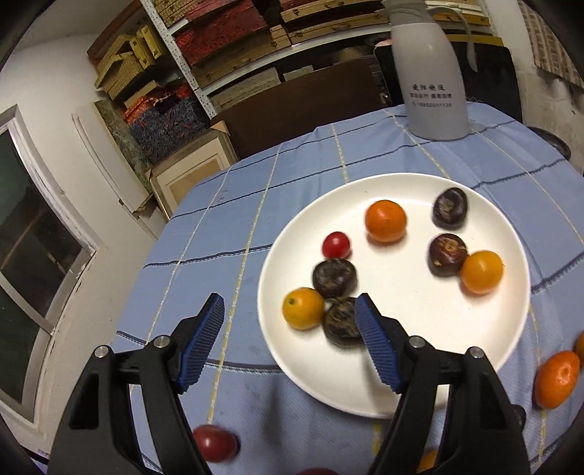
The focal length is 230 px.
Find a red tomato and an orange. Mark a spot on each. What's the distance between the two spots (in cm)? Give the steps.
Red tomato: pixel (335, 244), depth ~ 21.4 cm
Orange: pixel (386, 220), depth ~ 19.8 cm
Difference across the image ~ 5.2 cm
Depth difference = 21.4 - 19.8 = 1.6 cm
Straight-line distance = sqrt(difference across the image**2 + depth difference**2) = sqrt(5.2**2 + 1.6**2) = 5.4 cm
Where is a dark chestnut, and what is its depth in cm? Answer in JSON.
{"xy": [451, 206], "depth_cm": 18.5}
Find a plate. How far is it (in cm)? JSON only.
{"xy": [430, 306], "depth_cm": 15.6}
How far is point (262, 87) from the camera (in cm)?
97.7
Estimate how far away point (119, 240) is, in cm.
104.8
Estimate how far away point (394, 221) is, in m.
0.196
